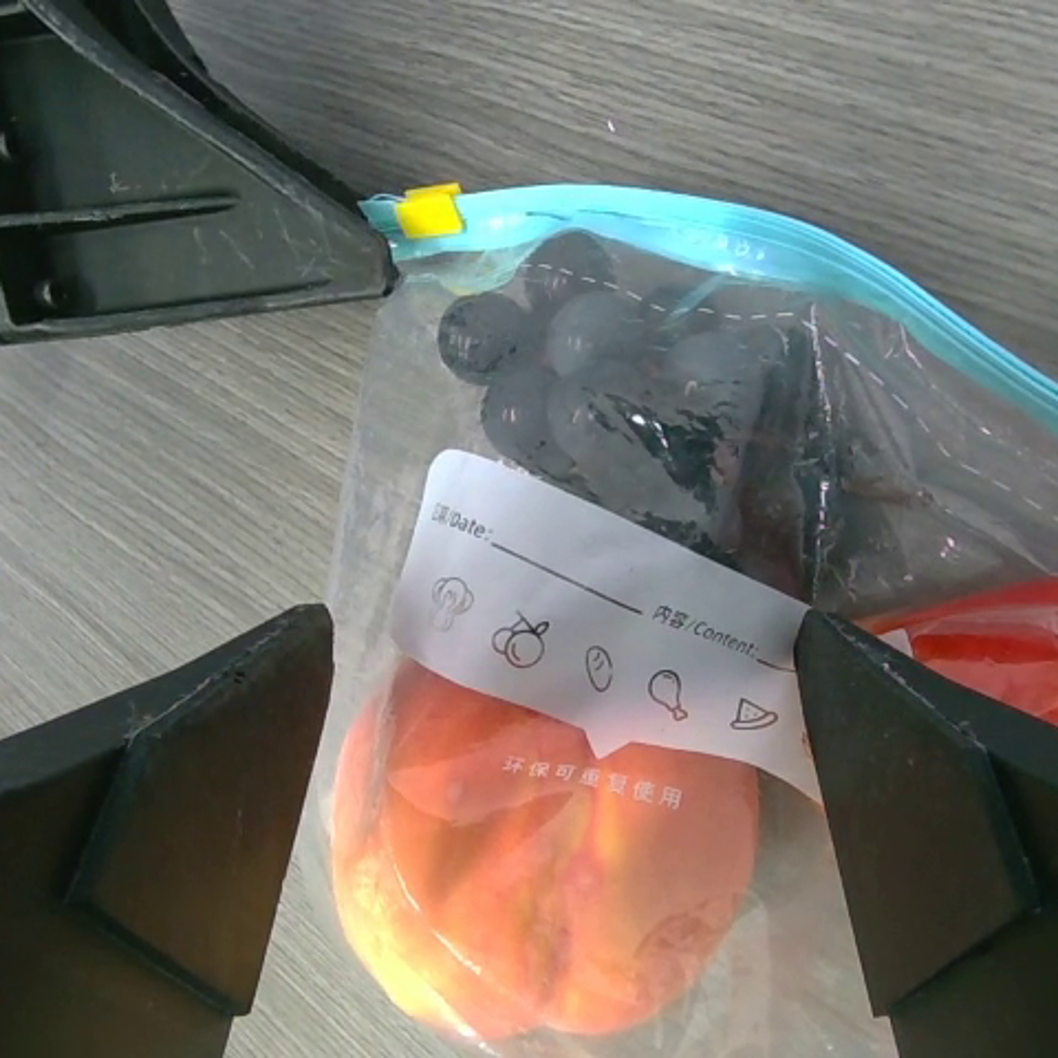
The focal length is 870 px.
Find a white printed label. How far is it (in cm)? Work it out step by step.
Position in the image: (541, 600)
Opposite edges: (412, 543), (803, 727)
Size in pixels = √((803 − 412)² + (727 − 543)²) = 432 px
Physical size ≈ 7.0 cm
Depth = focal length × physical size ÷ size in pixels = 870 × 7.0 ÷ 432 = 14.1 cm
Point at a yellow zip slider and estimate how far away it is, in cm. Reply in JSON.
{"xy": [428, 214], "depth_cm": 18.9}
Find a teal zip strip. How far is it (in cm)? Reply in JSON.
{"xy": [702, 232], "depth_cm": 15.9}
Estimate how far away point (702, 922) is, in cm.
13.8
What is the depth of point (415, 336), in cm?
22.9
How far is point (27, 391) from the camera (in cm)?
31.0
